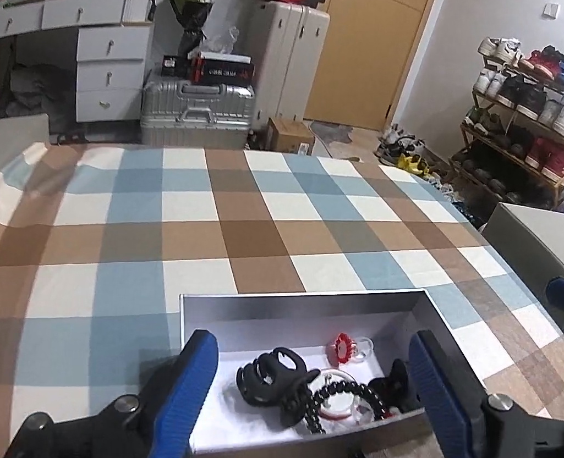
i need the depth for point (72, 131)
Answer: 1.416 m
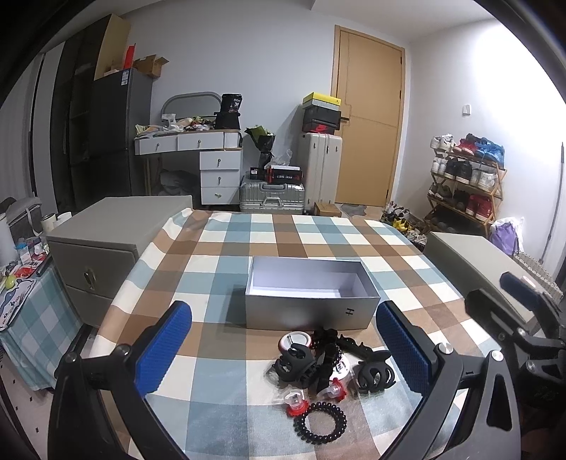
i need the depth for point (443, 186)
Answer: 1.397 m
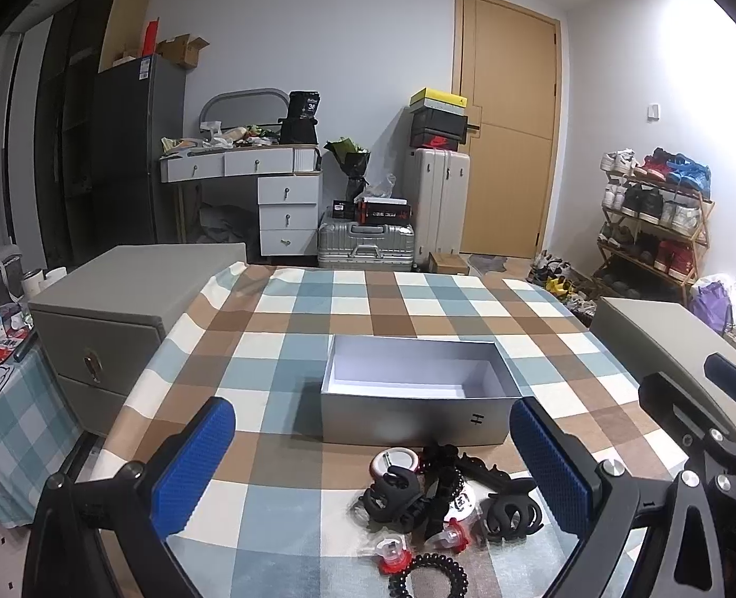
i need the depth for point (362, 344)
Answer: 0.346 m
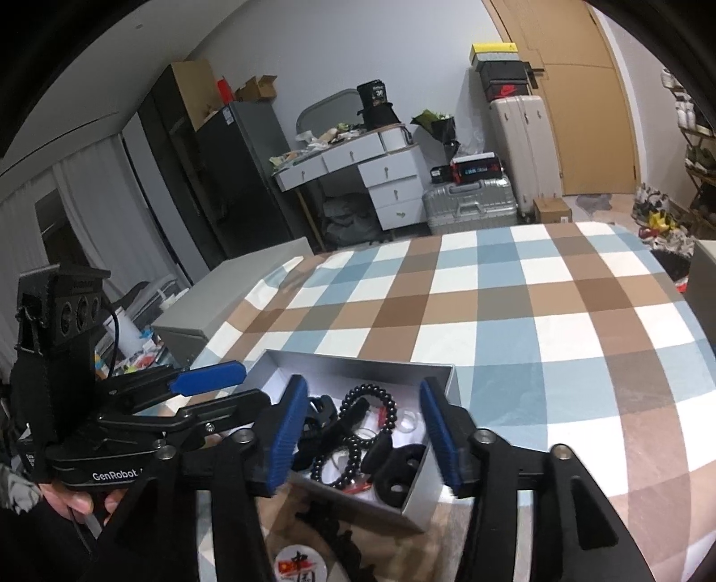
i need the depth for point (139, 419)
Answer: 0.098 m
